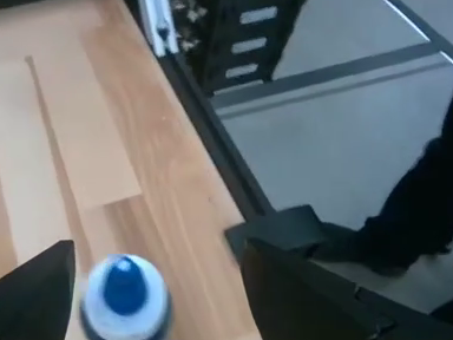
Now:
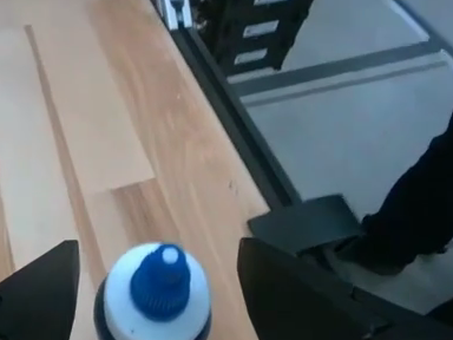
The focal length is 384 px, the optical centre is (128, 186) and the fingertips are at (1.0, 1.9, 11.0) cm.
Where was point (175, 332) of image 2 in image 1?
[139, 323]
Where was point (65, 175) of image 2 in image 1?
[63, 193]
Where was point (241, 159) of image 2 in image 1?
[220, 176]
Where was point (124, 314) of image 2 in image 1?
[98, 311]
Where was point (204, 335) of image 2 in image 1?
[167, 326]
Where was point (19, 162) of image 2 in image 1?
[22, 181]
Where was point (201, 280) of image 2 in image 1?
[157, 282]
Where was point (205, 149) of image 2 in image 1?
[188, 167]
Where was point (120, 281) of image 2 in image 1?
[94, 286]
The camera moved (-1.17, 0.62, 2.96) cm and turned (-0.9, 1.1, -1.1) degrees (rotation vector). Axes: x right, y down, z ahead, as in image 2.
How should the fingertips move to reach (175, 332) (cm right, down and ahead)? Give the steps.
Same point in image 1: (139, 323)
Lens distortion: small
With the camera's turn undone = (139, 323) rotated by (0.9, -1.1, 1.1) degrees = (129, 316)
Disparity in x = 129 − 175 = -46 px
Pixels from centre = 129 − 128 = 1 px
Depth = (focal length × move right − pixels from centre × move ahead) ÷ disparity = (384 × (-1.17) − 1 × 2.96) ÷ (-46) = (-449.28 − 2.96) ÷ (-46) = -452.24 ÷ (-46) = 9.8 cm
Right of the camera = (x − centre x) × depth ÷ focal length = (175 − 128) × 9.8 ÷ 384 = 1.2 cm
Down from the camera = (y − centre y) × depth ÷ focal length = (332 − 186) × 9.8 ÷ 384 = 3.7 cm
Offset = (right, down, depth) − fingertips = (1.2, 3.7, 9.8) − (1.0, 1.9, 11.0) = (0.2, 1.8, -1.2) cm
Would closing now pinch that exact spot? maybe
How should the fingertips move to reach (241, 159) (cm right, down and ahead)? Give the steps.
Same point in image 1: (220, 176)
Lens distortion: small
With the camera's turn undone = (220, 176) rotated by (0.9, -1.1, 1.1) degrees = (213, 172)
Disparity in x = 213 − 241 = -28 px
Pixels from centre = 213 − 128 = 85 px
Depth = (focal length × move right − pixels from centre × move ahead) ÷ disparity = (384 × (-1.17) − 85 × 2.96) ÷ (-28) = (-449.28 − 251.6) ÷ (-28) = -700.88 ÷ (-28) = 25.0 cm
Right of the camera = (x − centre x) × depth ÷ focal length = (241 − 128) × 25.0 ÷ 384 = 7.4 cm
Down from the camera = (y − centre y) × depth ÷ focal length = (159 − 186) × 25.0 ÷ 384 = -1.8 cm
Offset = (right, down, depth) − fingertips = (7.4, -1.8, 25.0) − (1.0, 1.9, 11.0) = (6.4, -3.7, 14.0) cm
Would closing now pinch that exact spot? no
